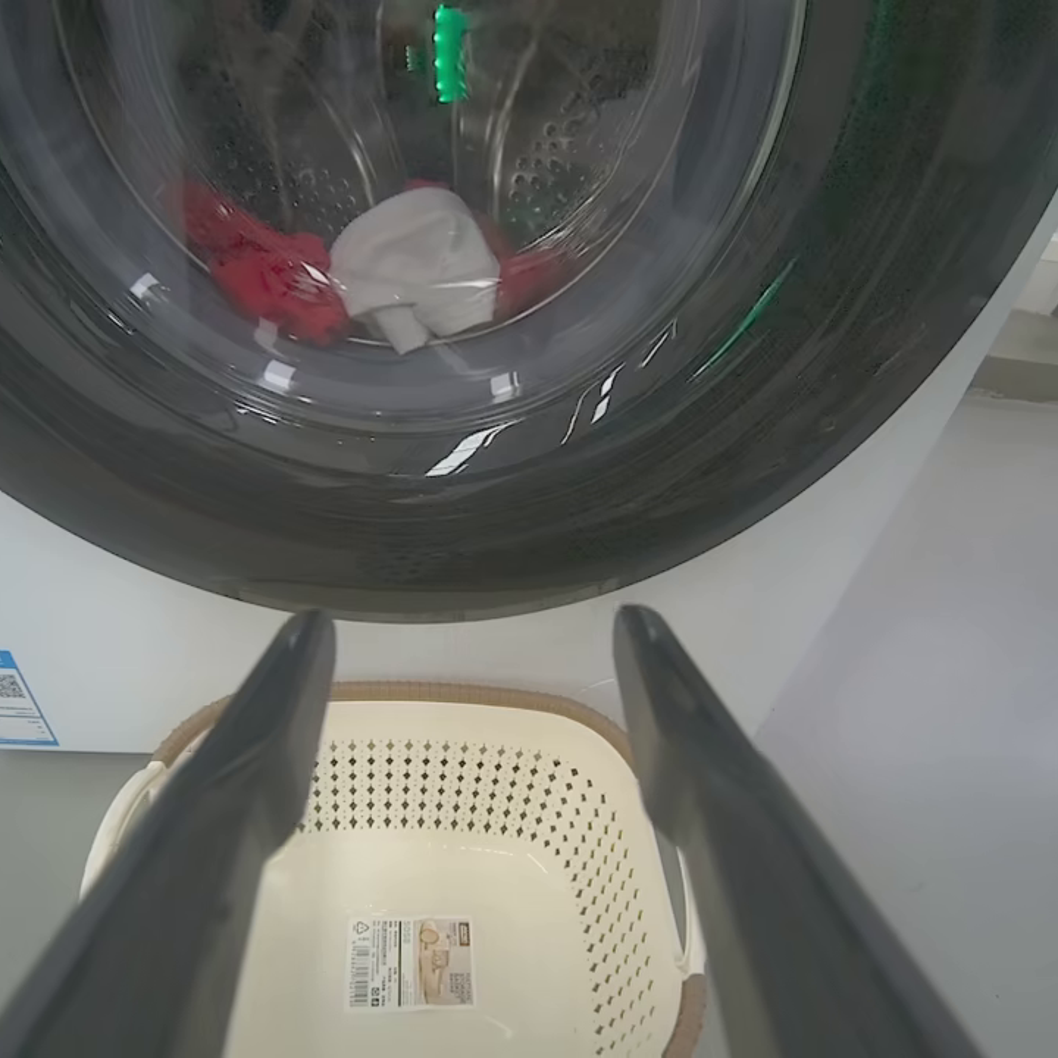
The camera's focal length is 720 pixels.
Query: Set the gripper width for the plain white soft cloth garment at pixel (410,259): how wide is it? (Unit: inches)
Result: 3.3 inches
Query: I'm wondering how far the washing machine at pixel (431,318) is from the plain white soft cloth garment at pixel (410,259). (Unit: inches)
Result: 1.3 inches
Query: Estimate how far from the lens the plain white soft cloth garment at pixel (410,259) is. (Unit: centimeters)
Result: 38.4 centimeters
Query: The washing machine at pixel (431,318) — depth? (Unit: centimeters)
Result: 39.6 centimeters
